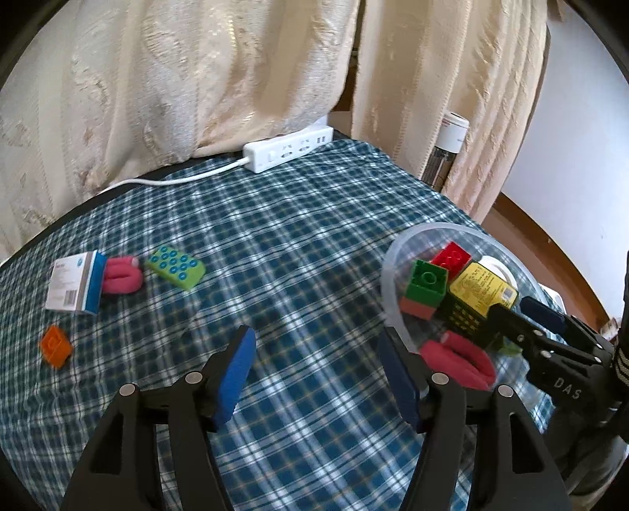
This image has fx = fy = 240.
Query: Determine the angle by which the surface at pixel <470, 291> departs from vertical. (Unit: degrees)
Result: 78°
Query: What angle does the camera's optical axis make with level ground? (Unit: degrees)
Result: 47°
